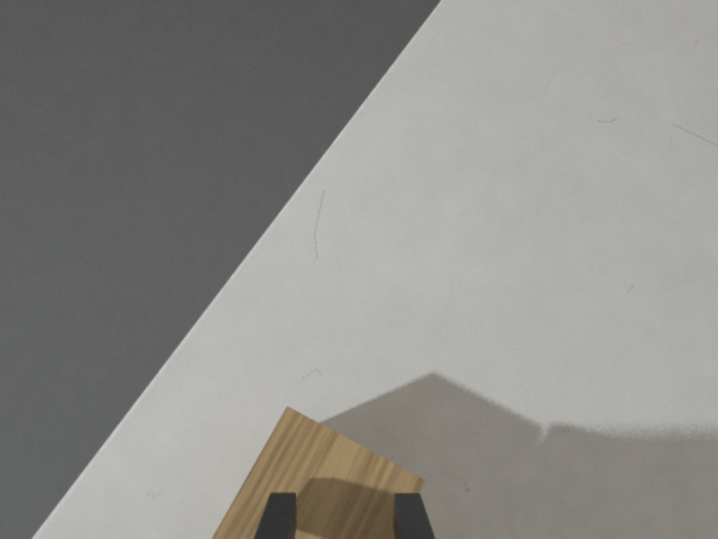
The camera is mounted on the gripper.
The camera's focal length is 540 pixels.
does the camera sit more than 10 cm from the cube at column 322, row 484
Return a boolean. True
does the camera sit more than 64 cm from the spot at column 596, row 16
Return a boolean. False
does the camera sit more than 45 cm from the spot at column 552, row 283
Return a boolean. False
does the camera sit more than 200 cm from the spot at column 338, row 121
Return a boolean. False
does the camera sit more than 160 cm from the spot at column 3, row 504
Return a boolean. False
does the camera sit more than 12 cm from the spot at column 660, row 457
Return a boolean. True
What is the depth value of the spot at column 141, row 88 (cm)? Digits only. 123.0
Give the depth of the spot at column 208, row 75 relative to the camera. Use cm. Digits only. 126.5
